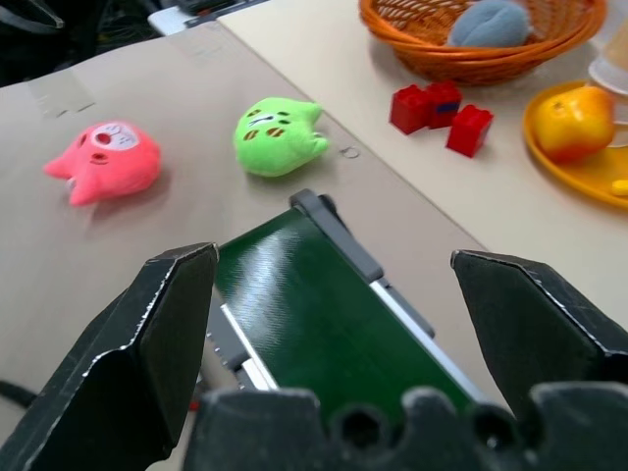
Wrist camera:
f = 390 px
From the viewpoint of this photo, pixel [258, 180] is 39.1 cm away.
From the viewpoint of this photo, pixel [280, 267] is 25.3 cm away.
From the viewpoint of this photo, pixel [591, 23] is 40.2 cm away.
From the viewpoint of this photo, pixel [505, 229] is 34.1 cm away.
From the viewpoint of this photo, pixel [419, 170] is 39.0 cm away.
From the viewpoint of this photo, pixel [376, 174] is 39.1 cm away.
